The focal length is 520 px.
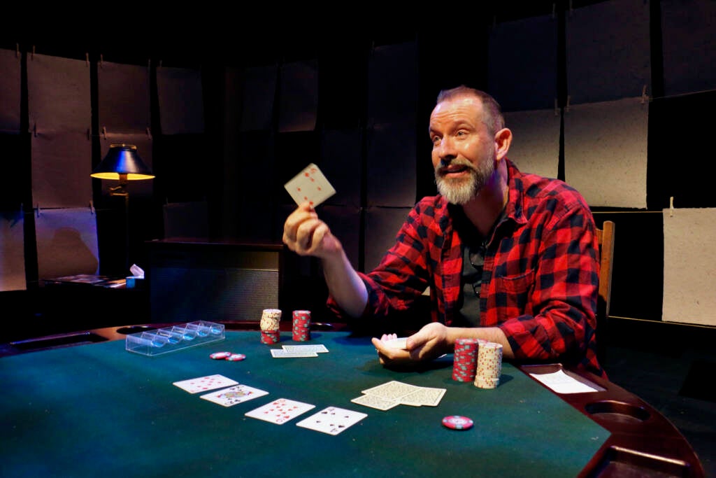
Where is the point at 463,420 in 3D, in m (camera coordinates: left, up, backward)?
(-0.22, -0.39, -1.10)

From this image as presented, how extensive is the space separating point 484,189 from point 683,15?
6.61ft

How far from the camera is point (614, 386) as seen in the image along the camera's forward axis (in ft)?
4.49

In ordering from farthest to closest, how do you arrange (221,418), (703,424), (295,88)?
(295,88) → (703,424) → (221,418)

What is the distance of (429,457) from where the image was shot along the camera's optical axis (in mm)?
948

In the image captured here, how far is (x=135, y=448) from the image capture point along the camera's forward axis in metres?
0.96

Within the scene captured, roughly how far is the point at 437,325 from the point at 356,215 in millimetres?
2838

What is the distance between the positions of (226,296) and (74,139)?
6.69ft

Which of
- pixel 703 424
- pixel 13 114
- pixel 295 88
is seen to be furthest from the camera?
pixel 295 88

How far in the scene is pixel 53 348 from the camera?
1.64 meters

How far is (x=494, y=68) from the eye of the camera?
359 cm

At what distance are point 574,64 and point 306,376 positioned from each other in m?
2.89

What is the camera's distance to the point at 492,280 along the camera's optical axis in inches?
75.9

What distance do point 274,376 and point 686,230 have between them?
2.74m

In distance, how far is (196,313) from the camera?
3.38 m

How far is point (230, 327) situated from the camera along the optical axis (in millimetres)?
2016

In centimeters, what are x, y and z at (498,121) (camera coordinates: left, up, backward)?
(-55, 46, -201)

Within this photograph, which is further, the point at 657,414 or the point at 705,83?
the point at 705,83

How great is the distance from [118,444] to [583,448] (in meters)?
0.88

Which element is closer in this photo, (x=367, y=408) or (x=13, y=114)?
(x=367, y=408)

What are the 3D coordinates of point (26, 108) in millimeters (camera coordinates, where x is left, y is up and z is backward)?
(2562, 1010, -3988)

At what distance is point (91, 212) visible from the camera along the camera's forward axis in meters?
4.26

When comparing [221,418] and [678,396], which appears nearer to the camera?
[221,418]
